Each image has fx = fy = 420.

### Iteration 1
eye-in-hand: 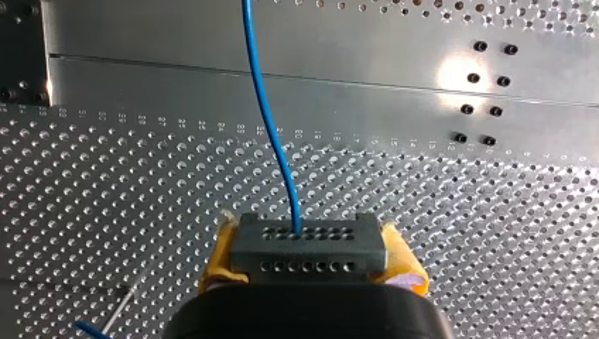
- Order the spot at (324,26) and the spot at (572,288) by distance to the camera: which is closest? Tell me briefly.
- The spot at (324,26) is closest.
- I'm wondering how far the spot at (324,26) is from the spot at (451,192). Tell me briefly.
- They're about 22.0 cm apart.
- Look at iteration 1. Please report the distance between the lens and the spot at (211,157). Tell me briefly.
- 44.9 cm, roughly.
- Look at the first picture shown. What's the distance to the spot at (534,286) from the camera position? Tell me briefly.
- About 49.8 cm.

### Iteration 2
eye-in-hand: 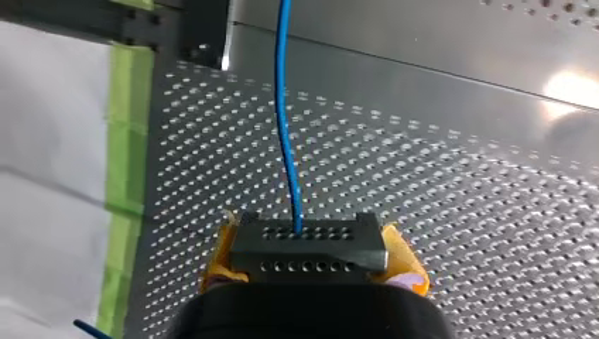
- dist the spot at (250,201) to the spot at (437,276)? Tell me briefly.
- Just about 23.3 cm.
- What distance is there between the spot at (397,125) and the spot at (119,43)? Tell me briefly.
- Straight line: 32.0 cm.
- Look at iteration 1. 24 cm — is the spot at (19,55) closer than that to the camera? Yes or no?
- No.
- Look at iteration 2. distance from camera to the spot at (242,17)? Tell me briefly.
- It's 44.1 cm away.
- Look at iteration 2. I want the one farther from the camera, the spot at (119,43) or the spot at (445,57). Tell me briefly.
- Farther: the spot at (119,43)
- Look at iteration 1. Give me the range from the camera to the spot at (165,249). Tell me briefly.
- The camera is 48.1 cm from the spot at (165,249).
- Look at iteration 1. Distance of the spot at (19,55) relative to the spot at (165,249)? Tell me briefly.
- Just about 24.2 cm.
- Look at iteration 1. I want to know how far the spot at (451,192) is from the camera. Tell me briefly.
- It's 46.0 cm away.
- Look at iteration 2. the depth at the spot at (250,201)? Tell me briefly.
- The spot at (250,201) sits about 50.7 cm away.
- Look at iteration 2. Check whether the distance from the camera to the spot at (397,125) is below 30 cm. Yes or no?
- No.
